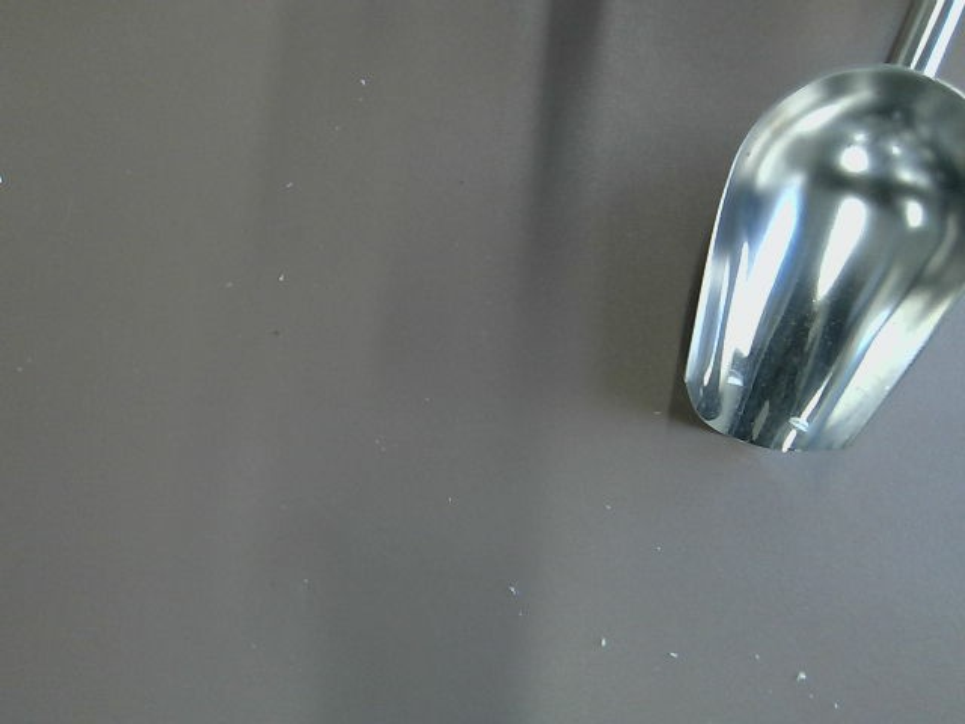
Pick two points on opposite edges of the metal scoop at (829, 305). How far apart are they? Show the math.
Physical size: about 14.6 cm
Edge pixels: (802, 448), (874, 67)
Apparent size = sqrt((874 - 802)^2 + (448 - 67)^2) = 388 px
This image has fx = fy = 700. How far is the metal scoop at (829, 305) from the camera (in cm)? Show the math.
Distance = focal length * physical size / apparent size = 700 * 14.6 / 388 = 26.3 cm
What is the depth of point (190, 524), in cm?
30.9
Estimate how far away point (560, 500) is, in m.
0.297
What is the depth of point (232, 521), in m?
0.308
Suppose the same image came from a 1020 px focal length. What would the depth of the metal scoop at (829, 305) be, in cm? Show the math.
Distance = focal length * physical size / apparent size = 1020 * 14.6 / 388 = 38.4 cm
